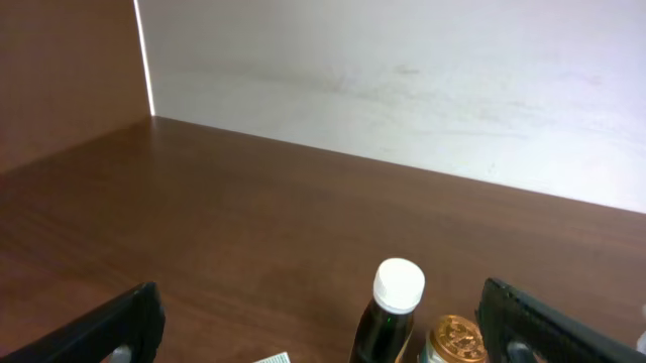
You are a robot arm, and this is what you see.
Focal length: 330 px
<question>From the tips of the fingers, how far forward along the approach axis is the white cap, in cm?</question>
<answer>8.0 cm</answer>
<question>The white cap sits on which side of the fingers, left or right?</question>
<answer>right</answer>
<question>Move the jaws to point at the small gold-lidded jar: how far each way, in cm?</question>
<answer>right 9.3 cm, down 13.5 cm</answer>
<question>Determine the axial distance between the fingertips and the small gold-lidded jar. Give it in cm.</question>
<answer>8.6 cm</answer>
